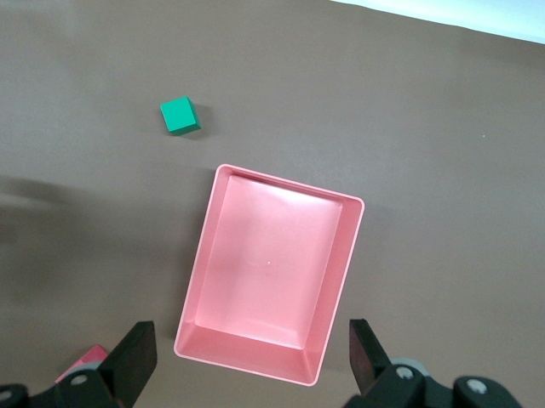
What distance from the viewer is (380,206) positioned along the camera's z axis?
24.51 inches

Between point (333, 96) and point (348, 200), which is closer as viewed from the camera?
point (348, 200)

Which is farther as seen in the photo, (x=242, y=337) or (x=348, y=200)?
(x=242, y=337)

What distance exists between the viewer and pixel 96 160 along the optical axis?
60.7cm

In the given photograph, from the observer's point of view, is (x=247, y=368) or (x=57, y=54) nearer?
(x=247, y=368)

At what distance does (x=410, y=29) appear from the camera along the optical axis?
60.4 cm

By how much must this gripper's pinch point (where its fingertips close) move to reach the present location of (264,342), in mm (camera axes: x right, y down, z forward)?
(-9, 206, 468)

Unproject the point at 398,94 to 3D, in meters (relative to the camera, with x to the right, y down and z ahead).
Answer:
(0.230, -0.206, 0.611)

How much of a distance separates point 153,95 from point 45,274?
394mm

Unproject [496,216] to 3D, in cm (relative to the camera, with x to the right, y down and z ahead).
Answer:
(42.6, 2.1, 62.8)

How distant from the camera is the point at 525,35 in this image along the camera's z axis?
1.986ft

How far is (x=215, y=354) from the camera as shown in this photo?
556 millimetres

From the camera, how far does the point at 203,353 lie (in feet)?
1.801

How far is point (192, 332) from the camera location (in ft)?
1.967

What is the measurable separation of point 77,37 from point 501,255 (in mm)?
896

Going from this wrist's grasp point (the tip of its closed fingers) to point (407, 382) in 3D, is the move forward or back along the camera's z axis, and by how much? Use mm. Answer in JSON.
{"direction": "back", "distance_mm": 65}

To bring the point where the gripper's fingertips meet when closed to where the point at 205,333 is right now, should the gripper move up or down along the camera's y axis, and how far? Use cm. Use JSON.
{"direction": "down", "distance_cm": 18.0}

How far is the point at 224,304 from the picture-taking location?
629 millimetres

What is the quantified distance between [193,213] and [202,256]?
0.303 ft

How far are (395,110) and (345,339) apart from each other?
449 millimetres

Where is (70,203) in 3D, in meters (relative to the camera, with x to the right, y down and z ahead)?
(-0.382, -0.003, 0.611)

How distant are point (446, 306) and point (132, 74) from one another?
73.9 centimetres

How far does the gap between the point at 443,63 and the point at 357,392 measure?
0.653m

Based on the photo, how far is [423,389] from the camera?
98 mm

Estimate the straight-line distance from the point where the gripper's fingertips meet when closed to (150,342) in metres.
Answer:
0.048
